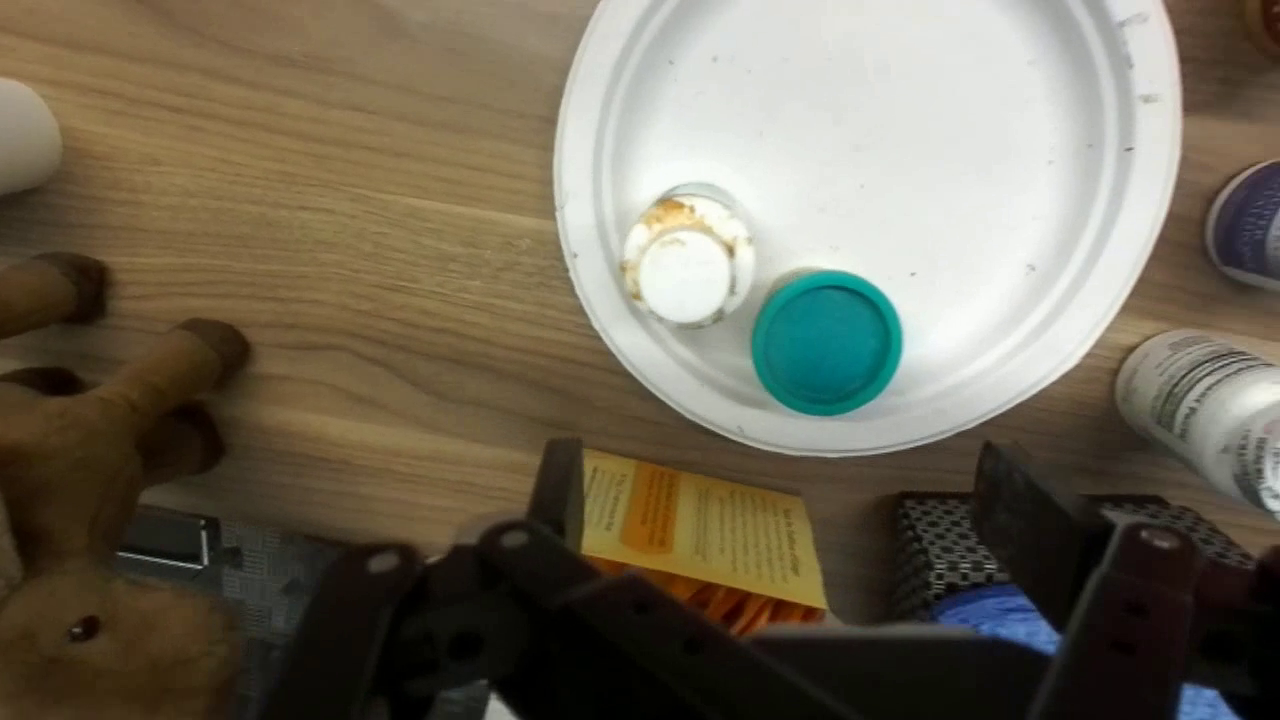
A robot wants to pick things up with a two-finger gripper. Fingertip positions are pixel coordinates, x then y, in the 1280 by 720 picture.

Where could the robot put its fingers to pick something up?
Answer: [[596, 231], [787, 271]]

